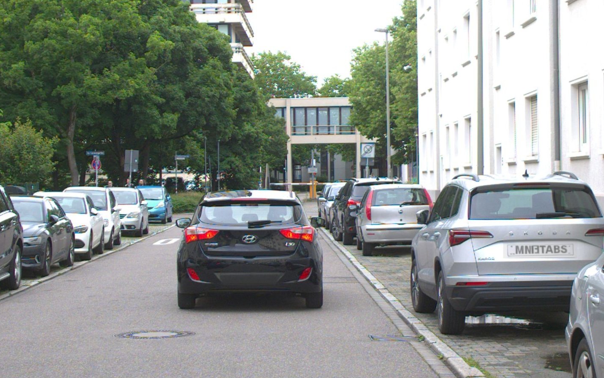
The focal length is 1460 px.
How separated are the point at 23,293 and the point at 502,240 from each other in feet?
33.8

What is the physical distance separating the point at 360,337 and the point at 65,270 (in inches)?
539

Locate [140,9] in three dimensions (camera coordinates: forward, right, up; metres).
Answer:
(75.14, -8.32, 9.21)

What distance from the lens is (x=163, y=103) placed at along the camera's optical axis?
79.5 meters

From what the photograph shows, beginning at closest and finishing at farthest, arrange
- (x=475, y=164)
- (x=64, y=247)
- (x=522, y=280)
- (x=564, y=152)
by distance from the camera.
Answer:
(x=522, y=280) → (x=64, y=247) → (x=564, y=152) → (x=475, y=164)

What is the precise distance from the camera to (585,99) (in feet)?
96.4

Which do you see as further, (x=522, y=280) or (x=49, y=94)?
(x=49, y=94)

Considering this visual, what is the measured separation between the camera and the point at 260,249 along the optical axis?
16862 mm

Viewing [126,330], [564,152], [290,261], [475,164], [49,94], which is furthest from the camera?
[49,94]

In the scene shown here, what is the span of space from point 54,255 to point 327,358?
1376cm

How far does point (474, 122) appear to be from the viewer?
147 ft

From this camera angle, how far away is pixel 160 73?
252 feet

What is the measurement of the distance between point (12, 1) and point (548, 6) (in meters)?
45.1

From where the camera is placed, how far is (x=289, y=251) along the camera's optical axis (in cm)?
1699

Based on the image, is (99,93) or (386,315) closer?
(386,315)

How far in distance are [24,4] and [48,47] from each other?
3254 millimetres

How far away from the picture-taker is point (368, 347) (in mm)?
13700

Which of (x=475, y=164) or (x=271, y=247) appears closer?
(x=271, y=247)

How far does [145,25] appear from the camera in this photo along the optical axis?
249 feet

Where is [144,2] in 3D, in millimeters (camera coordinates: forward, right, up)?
(75728, -8176, 9631)

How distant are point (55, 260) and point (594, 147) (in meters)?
11.0

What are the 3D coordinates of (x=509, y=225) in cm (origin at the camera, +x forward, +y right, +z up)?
(1384, 197, -34)

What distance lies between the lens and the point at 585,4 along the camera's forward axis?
29163mm
